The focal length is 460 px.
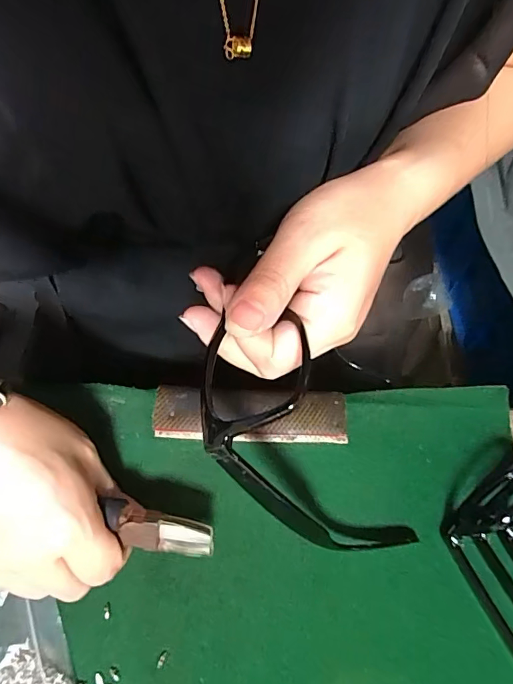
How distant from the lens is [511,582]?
0.244 m

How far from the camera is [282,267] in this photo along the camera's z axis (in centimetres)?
18.2

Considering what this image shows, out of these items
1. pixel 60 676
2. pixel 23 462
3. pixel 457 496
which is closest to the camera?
pixel 23 462

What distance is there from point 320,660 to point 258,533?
66 mm

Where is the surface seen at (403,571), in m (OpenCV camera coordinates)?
(0.079, 0.124, 0.247)

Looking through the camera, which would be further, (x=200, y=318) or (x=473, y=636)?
(x=473, y=636)

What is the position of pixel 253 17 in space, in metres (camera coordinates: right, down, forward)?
(-0.001, -0.136, 0.191)

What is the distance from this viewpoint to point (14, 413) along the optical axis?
19.8cm

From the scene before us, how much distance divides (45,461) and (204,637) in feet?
0.400

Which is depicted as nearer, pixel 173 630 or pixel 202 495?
pixel 173 630

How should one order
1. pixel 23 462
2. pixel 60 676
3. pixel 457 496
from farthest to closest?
pixel 457 496
pixel 60 676
pixel 23 462

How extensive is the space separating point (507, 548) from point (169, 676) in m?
0.188

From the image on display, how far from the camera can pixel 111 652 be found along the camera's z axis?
0.739 ft

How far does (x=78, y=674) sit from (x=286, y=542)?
11.9 centimetres

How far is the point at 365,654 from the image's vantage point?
22.8 cm

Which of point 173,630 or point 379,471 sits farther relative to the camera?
point 379,471

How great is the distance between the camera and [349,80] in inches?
8.85

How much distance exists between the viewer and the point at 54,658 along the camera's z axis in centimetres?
22.2

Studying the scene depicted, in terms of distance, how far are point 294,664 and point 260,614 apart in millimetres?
27

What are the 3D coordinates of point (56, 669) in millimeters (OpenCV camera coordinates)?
(-97, 158, 220)

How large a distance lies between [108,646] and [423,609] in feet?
0.532

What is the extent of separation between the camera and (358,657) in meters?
0.227

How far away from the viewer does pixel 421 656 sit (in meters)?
0.229
